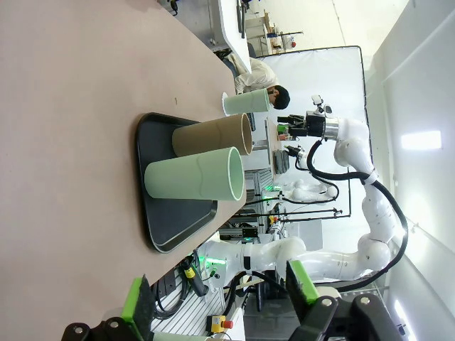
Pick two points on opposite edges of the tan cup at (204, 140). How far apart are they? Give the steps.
Physical size ≈ 17.1 cm
Endpoints: (172, 145), (251, 133)
Size in the image = √((251 − 172)² + (145 − 133)²) = 80 px
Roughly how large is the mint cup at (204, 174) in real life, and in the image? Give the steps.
Physical size ≈ 17.3 cm
Endpoints: (144, 174), (243, 174)
Size in the image = 243 − 144 = 99 px
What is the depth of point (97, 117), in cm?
33.5
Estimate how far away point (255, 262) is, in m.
0.940
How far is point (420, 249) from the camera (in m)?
2.335
